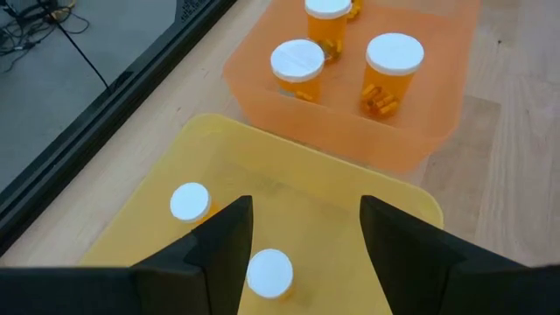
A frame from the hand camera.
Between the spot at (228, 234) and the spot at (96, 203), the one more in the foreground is the spot at (228, 234).
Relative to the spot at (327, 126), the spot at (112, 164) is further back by 5.3 cm.
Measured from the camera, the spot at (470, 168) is 24.6 cm away.
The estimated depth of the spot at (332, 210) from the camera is 23.8 cm.
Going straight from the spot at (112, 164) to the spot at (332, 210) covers 21.8 cm.
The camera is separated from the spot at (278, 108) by 23.5 cm.
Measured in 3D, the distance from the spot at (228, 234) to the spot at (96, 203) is 24.4 cm.
